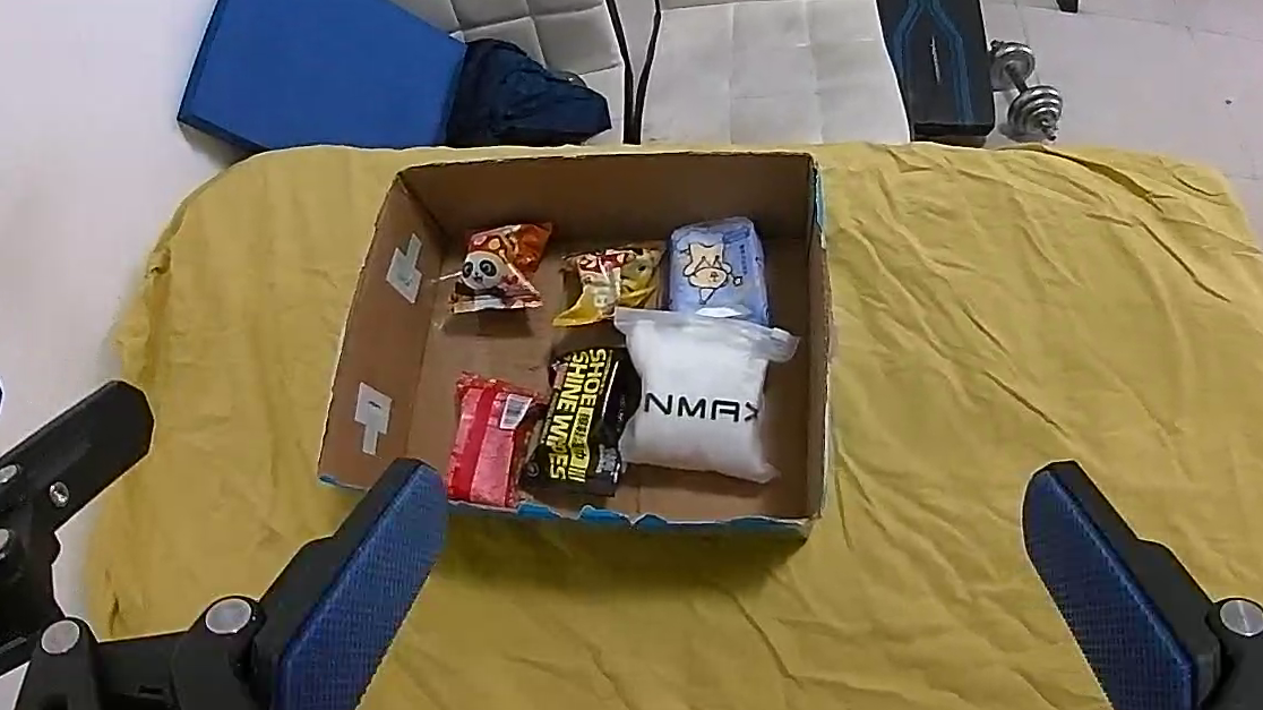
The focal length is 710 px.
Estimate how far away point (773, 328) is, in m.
0.481
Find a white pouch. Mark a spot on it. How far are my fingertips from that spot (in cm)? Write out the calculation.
Where the fingertips would meet: at (734, 457), depth ~ 12.9 cm
White pouch: at (703, 368), depth ~ 45.2 cm
Forward = object depth - fingertip depth = 45.2 - 12.9 = 32.3 cm
Right of the fingertips ~ -1.7 cm
Down from the fingertips ~ 3.2 cm
Straight-line distance = sqrt(forward**2 + right**2 + down**2) = sqrt(32.3**2 + (-1.7)**2 + 3.2**2) = 32.5 cm
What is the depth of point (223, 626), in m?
0.063
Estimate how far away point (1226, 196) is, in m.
0.564
